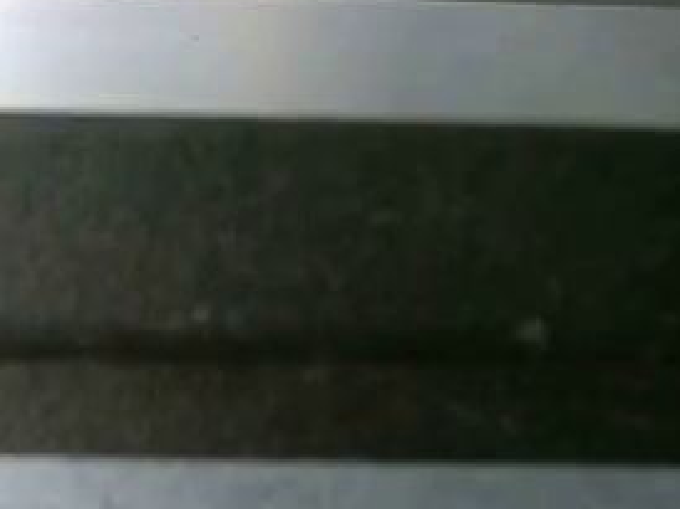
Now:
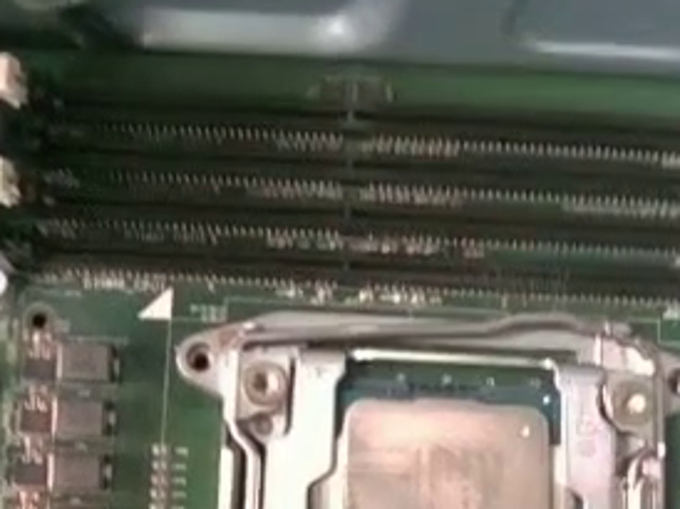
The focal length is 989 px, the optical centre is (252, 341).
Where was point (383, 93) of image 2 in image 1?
hidden
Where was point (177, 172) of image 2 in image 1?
out of view
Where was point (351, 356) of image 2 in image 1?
out of view
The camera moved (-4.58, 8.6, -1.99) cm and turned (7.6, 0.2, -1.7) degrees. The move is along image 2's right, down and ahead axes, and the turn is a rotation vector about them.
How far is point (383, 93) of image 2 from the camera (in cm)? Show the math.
Same point in image 1: hidden, so can't triangulate
Depth ≈ 19.9 cm
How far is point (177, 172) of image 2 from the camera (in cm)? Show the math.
Same point in image 1: out of view, so can't triangulate
Depth ≈ 19.6 cm
